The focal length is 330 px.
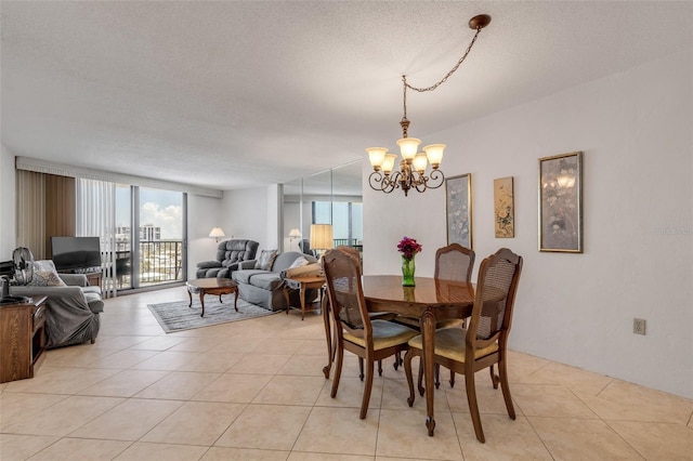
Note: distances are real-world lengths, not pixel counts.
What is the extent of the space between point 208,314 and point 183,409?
2789mm

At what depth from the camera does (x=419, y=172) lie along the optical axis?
8.40ft

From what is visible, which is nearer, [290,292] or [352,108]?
[352,108]

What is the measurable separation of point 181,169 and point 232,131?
2598 mm

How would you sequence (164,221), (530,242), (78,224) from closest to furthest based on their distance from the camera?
(530,242) → (78,224) → (164,221)

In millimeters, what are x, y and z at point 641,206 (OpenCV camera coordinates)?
(2213, -183, 2469)

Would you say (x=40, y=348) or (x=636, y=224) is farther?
(x=40, y=348)

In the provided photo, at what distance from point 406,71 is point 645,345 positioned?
2719 mm

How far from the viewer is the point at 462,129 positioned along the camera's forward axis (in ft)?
12.2

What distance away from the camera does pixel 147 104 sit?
305 cm

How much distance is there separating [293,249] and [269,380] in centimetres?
497

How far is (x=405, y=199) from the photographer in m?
4.41

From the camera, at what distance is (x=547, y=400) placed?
2.25 meters

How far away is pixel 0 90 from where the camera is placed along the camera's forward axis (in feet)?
9.03

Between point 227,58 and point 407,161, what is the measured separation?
57.6 inches

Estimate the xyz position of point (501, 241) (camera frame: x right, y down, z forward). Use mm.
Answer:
(1578, 115, 3342)

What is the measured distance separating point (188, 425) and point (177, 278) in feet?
21.4

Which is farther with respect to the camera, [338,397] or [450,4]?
[338,397]

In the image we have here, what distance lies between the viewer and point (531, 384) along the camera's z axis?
2504 mm

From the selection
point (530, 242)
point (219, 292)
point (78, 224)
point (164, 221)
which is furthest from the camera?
point (164, 221)

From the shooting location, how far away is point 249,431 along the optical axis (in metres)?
1.93

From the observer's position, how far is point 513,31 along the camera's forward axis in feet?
6.59

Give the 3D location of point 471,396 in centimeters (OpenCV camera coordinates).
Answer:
(69, 92, 183)
